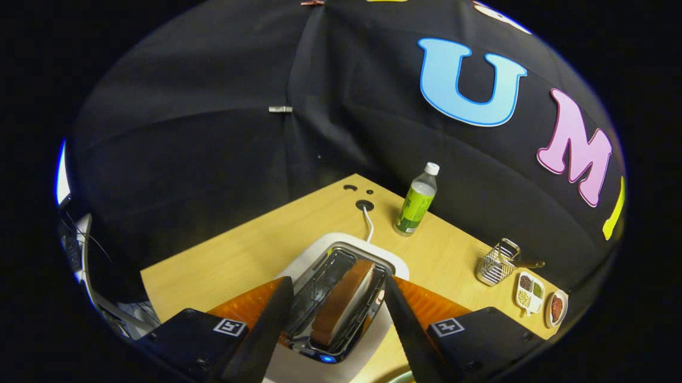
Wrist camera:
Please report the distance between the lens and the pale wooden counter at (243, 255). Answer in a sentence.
Relative to the camera, the pale wooden counter at (243, 255) sits at a depth of 362mm.
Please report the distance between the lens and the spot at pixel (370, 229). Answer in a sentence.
Relative to the camera, the spot at pixel (370, 229) sits at a depth of 492mm.
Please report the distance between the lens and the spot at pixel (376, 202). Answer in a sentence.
Relative to the camera, the spot at pixel (376, 202) sits at a depth of 614mm.
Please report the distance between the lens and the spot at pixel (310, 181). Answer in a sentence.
Relative to the camera, the spot at pixel (310, 181) sits at a depth of 932mm.
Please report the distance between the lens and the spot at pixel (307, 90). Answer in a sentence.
Relative to the camera, the spot at pixel (307, 90) sits at a depth of 678mm.
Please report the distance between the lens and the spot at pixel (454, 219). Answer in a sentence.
Relative to the camera, the spot at pixel (454, 219) sits at a depth of 582mm.
